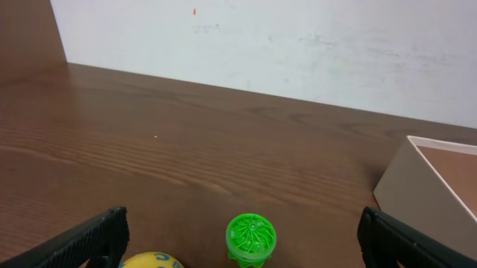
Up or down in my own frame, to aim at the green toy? down
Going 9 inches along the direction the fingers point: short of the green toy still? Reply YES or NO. NO
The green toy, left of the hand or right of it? right
